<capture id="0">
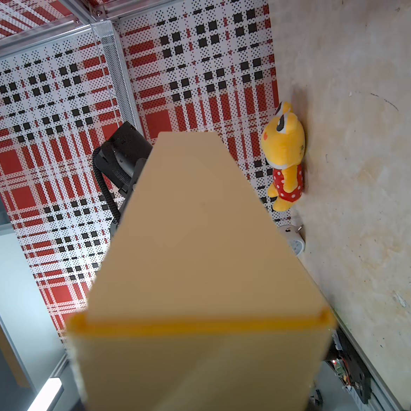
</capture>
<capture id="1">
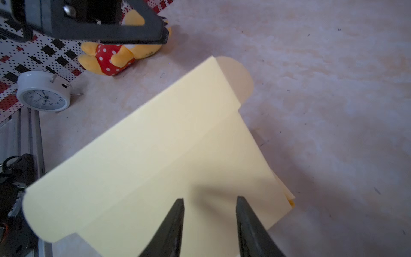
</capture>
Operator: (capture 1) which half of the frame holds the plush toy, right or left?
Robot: Left.
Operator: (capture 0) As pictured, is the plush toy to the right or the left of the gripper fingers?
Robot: Right.
